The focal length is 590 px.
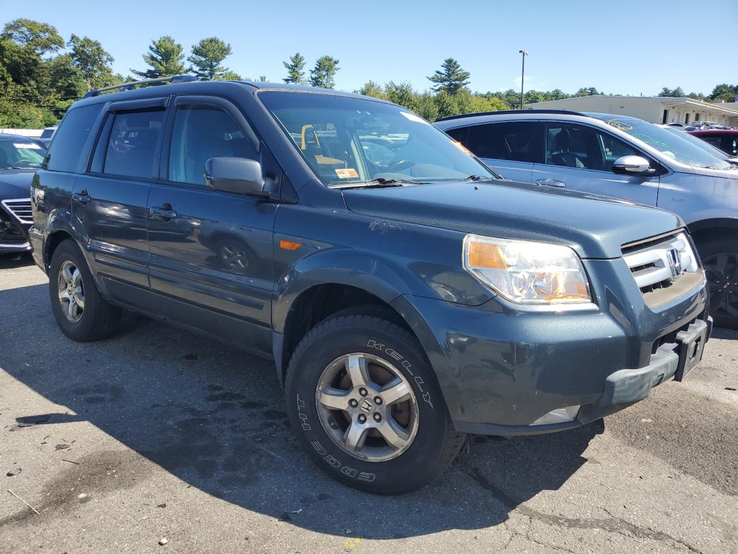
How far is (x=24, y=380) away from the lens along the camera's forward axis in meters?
4.02

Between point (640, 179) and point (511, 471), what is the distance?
349cm

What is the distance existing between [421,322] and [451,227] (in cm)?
42

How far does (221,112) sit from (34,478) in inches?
84.4

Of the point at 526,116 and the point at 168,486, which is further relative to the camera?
the point at 526,116

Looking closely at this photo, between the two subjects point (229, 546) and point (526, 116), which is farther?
point (526, 116)

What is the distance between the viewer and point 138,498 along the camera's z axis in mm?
2652

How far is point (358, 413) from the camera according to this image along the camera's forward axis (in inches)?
105

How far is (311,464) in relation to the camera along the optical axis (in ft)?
9.68

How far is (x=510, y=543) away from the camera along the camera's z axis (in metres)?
2.36

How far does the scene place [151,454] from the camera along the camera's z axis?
9.92 feet

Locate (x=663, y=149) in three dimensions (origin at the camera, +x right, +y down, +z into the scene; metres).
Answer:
(2.78, -1.21, 5.54)

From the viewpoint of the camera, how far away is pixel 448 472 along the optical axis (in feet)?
9.43

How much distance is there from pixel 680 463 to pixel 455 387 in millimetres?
1489

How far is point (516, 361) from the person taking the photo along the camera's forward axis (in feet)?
7.25

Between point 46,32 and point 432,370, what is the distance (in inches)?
3451

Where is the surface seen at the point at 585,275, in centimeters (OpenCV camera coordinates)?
(86, -1, 233)

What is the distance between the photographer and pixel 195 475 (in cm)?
284

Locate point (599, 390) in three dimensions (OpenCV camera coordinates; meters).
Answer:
(0.91, 0.45, 2.30)

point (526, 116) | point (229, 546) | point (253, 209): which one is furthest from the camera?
point (526, 116)

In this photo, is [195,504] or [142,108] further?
[142,108]

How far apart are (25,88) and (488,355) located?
72993 millimetres

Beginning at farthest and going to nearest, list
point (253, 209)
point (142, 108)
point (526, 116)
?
1. point (526, 116)
2. point (142, 108)
3. point (253, 209)
